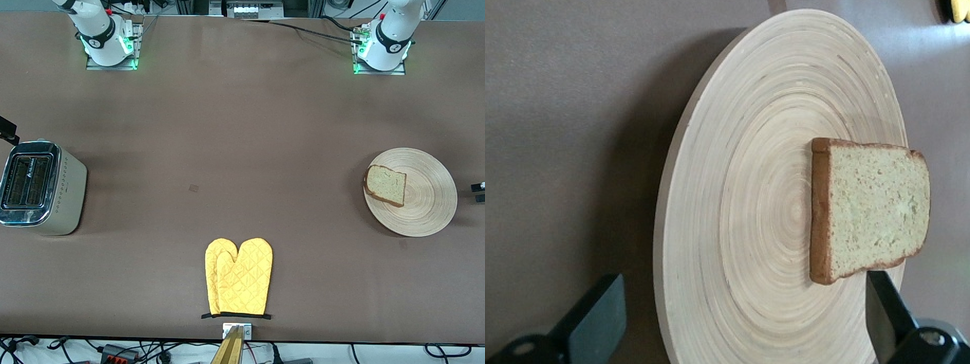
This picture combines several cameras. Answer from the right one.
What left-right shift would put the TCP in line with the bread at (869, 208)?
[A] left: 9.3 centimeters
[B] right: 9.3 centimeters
[B] right: 9.3 centimeters

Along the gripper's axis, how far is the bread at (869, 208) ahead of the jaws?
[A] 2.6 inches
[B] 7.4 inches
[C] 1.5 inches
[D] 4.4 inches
[B] 7.4 inches

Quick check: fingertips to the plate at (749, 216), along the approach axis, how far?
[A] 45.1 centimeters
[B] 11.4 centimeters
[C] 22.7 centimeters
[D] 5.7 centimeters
[B] 11.4 centimeters

